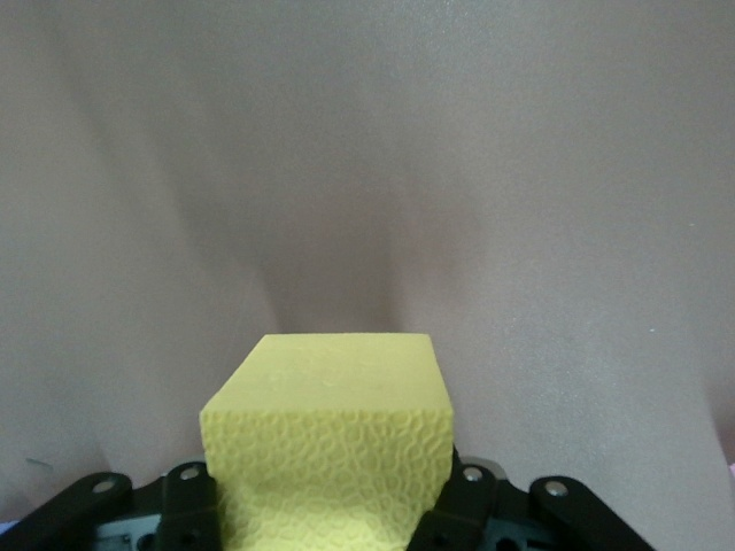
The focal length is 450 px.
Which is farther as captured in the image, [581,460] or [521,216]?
[581,460]

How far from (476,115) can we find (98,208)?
204mm

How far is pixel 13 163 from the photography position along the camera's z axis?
0.246 meters

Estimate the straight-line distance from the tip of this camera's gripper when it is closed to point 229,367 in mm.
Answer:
110

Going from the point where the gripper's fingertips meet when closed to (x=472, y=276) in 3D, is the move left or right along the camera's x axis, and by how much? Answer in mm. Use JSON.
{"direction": "right", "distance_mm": 59}

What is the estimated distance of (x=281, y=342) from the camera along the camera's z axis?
0.153 m

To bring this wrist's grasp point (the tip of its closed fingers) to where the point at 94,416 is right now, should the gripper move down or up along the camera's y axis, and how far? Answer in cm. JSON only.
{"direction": "down", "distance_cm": 2.2}

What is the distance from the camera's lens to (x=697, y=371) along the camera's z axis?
0.666 feet

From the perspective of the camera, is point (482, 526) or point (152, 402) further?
point (152, 402)

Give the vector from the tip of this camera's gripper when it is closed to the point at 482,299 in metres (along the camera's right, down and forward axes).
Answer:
(0.064, -0.053, 0.049)

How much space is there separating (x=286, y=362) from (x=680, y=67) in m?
0.193

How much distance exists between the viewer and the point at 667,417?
21.0cm

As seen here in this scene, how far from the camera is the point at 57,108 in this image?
23.4cm

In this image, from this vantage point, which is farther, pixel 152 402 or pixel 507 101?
pixel 152 402

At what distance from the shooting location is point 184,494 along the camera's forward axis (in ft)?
0.341

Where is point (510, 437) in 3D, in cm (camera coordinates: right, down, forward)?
(7.1, 8.1, 22.7)

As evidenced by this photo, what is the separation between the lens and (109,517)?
10.1 cm

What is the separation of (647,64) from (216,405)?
0.674ft

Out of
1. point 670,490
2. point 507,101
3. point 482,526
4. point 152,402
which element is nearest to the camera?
point 482,526

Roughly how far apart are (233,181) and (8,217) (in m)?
0.144

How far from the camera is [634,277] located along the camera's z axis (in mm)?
199

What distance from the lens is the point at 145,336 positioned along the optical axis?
25.4 centimetres

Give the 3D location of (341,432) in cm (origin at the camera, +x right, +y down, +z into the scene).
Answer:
(-0.7, 3.5, 10.4)

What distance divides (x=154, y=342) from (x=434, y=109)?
197mm

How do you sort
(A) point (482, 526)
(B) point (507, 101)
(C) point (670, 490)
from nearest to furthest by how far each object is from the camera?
(A) point (482, 526)
(B) point (507, 101)
(C) point (670, 490)

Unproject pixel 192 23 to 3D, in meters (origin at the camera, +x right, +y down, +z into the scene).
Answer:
(-0.085, -0.123, 0.211)

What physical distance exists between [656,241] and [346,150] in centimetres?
14.5
